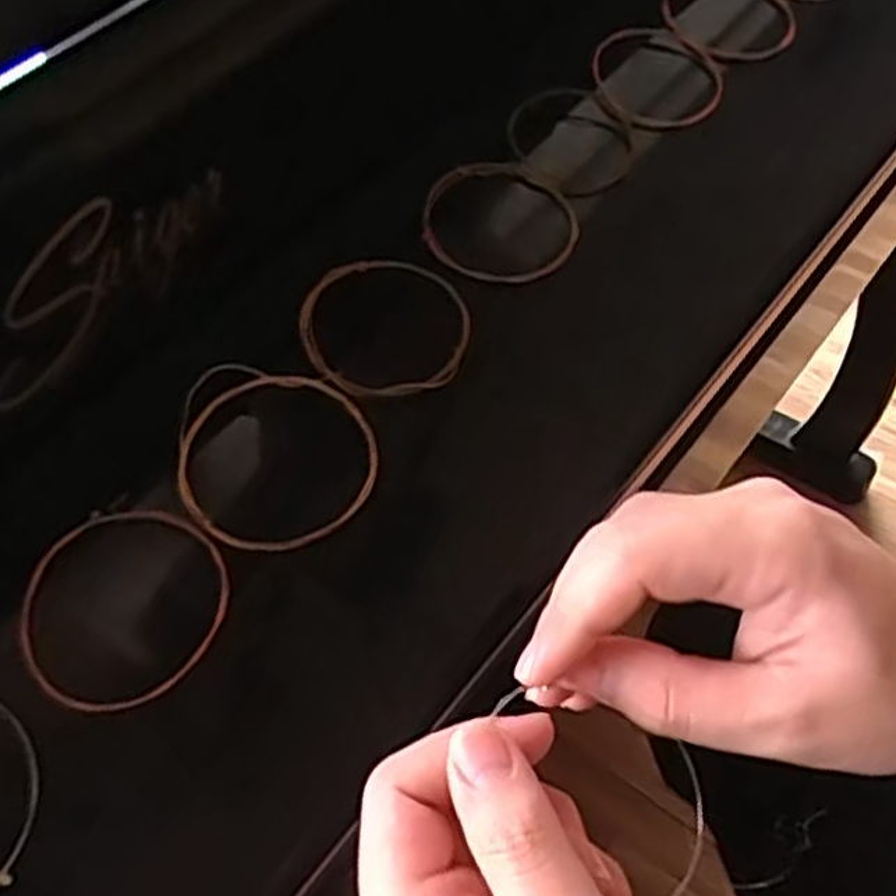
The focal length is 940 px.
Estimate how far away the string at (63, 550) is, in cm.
34.0
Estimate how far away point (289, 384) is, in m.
0.362
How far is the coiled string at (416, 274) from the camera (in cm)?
41.0
